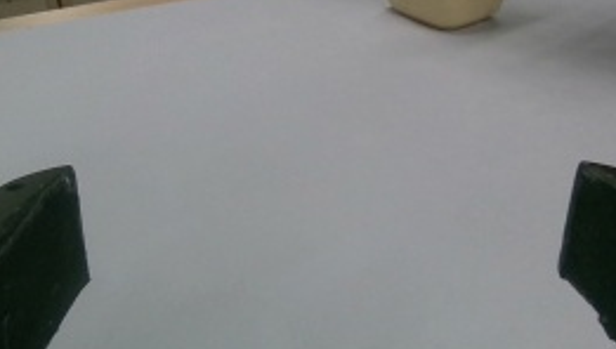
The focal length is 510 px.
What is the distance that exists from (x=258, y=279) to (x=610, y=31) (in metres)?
0.414

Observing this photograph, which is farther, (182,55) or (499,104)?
(182,55)

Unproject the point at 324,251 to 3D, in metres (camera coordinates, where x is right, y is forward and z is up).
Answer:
(0.007, 0.224, -0.033)

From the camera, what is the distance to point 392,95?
34.1cm

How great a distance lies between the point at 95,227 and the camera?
224 mm

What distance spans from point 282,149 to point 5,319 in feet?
0.720

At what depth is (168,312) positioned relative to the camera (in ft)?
0.632

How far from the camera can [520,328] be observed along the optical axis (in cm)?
20.1

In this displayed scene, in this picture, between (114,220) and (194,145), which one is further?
(194,145)

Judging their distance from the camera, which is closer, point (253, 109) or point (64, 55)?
point (253, 109)

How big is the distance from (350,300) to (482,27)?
33.1 centimetres

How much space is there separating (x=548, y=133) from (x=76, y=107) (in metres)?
0.286

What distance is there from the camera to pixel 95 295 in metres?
0.196

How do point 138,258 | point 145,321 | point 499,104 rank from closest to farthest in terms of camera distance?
1. point 145,321
2. point 138,258
3. point 499,104

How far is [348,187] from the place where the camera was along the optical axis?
0.851ft

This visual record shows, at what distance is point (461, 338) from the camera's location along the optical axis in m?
0.195

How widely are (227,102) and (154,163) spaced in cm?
7.4

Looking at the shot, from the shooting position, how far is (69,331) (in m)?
0.182

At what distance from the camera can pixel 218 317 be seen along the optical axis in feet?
0.633

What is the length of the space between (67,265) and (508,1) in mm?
524

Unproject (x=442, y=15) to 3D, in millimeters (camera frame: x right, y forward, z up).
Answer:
(110, 424, 131)

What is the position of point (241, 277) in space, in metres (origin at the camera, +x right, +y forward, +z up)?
(-0.027, 0.209, -0.041)

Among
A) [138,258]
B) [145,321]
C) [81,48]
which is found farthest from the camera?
[81,48]
